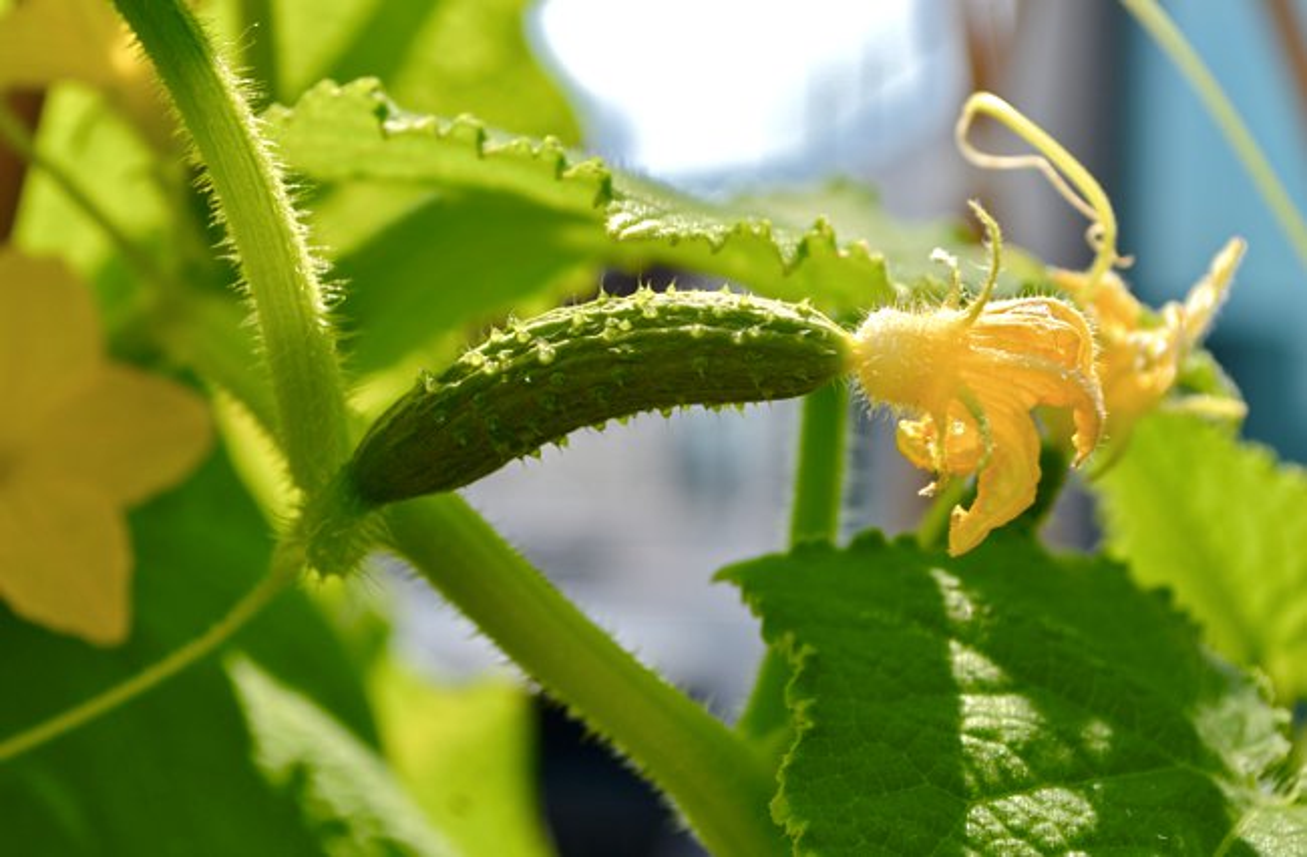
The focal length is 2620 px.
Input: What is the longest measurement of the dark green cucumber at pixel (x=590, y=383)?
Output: 4.3 centimeters
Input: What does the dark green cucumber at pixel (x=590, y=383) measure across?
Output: 1.1 centimeters
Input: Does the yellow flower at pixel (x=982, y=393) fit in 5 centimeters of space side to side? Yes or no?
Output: Yes
